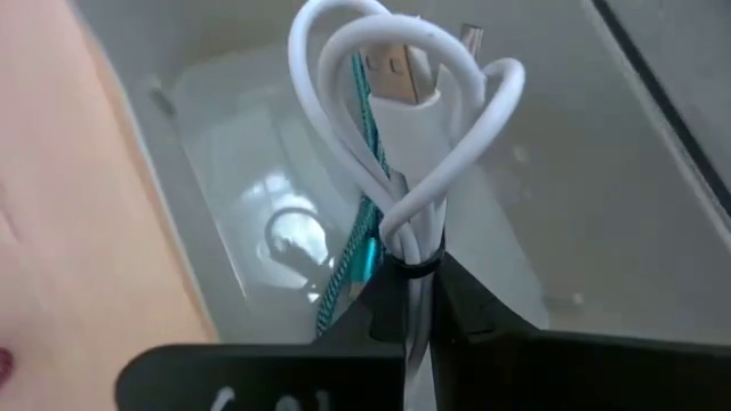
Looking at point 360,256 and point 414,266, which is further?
point 360,256

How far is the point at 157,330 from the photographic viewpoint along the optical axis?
142 mm

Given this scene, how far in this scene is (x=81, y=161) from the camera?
152mm

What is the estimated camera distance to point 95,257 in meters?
0.14

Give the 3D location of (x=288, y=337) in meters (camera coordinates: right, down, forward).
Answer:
(-0.033, 0.053, 0.151)

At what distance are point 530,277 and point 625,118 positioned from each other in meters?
0.11

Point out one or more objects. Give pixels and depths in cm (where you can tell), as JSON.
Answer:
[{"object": "white coiled cable", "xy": [393, 126]}, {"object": "plug", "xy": [399, 85], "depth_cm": 7.8}]

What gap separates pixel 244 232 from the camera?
15.7 centimetres

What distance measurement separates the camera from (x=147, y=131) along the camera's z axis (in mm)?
161

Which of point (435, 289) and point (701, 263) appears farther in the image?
point (701, 263)

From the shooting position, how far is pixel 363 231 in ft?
0.53

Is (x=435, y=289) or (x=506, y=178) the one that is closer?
(x=435, y=289)

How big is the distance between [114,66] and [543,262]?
0.722 ft

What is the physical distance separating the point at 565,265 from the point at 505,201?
1.71 inches

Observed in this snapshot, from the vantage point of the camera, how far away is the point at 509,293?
0.17 m

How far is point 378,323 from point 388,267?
2.9cm

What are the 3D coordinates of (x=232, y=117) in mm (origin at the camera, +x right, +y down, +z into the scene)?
(-63, -41, 170)

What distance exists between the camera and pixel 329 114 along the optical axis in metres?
0.08
